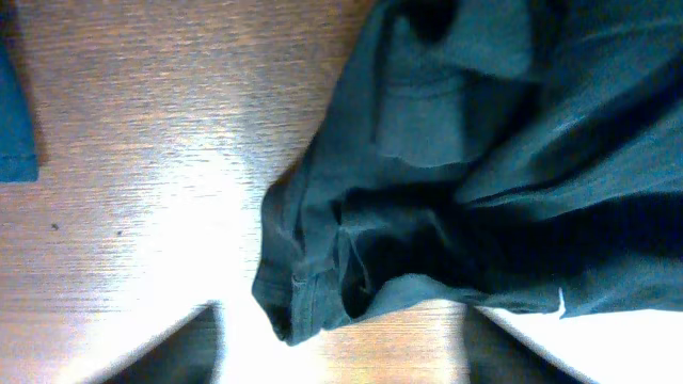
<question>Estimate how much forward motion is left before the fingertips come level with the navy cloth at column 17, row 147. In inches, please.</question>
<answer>Close to 1.8 in.</answer>
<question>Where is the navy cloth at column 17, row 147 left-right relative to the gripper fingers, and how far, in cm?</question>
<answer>Roughly 11.5 cm to the left.</answer>
